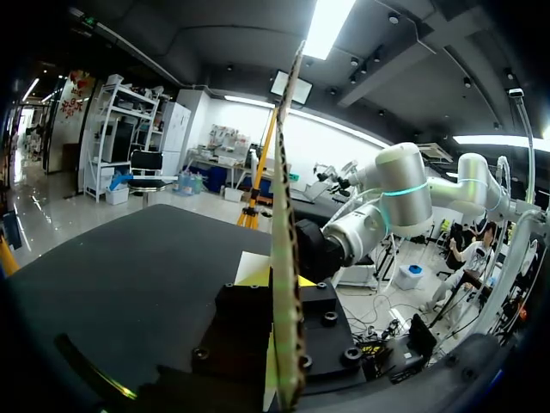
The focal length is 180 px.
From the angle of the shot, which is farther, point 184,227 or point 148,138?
point 148,138

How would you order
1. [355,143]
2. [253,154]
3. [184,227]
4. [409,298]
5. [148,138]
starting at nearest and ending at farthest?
[184,227] < [253,154] < [409,298] < [148,138] < [355,143]

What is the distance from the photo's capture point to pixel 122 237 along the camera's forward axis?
34.5 cm

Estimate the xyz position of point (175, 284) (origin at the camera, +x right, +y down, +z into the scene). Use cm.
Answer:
(-19.7, 16.2, 29.0)

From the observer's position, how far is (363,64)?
2320mm

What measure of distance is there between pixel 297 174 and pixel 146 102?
3.934 meters

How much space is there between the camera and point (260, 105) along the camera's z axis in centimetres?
452.7

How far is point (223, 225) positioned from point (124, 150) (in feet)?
9.504

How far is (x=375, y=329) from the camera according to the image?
107.4 cm

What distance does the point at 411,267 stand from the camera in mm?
1864

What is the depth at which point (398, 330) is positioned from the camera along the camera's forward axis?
1.027m

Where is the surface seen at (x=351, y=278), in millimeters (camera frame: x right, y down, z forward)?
(783, 795, 1652)

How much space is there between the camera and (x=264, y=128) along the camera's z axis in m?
4.614

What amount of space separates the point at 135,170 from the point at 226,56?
11.976 ft

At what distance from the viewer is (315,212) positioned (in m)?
1.336

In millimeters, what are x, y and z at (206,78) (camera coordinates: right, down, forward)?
(-1903, -3357, 3863)

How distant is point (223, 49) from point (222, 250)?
14.490ft

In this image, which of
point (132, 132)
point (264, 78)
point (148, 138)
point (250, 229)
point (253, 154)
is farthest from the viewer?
point (264, 78)

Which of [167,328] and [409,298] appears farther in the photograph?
[409,298]

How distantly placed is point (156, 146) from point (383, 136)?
5.804 meters

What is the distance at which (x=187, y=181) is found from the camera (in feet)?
11.251

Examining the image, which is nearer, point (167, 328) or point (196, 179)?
point (167, 328)

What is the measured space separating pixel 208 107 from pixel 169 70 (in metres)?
1.724
